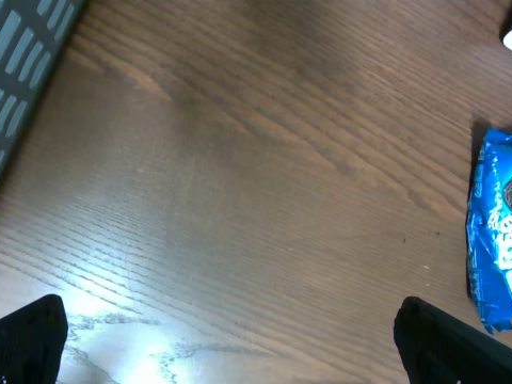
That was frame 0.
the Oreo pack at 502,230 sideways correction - right: 10.6 inches
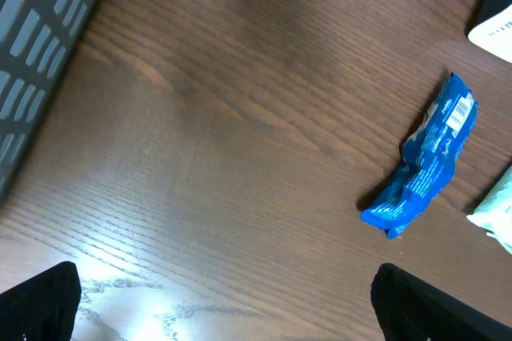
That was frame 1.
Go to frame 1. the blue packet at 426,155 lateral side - right
